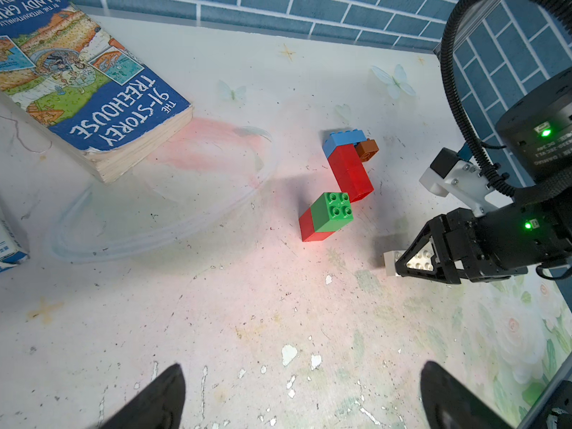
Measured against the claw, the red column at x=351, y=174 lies right.
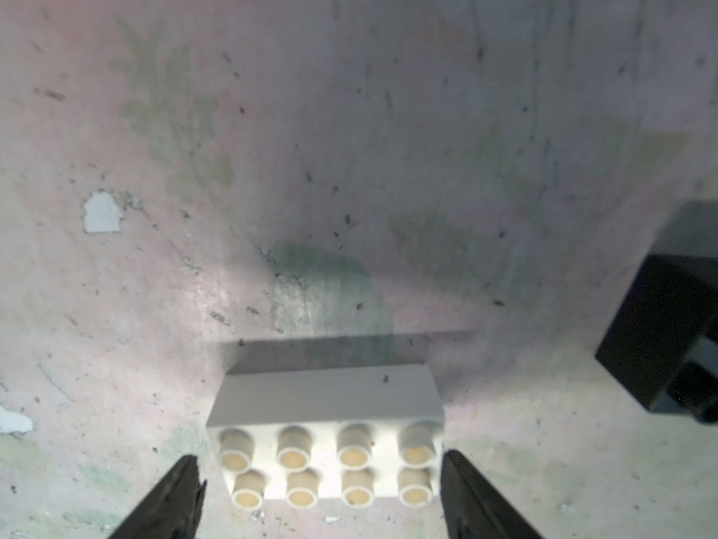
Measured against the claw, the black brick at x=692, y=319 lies right.
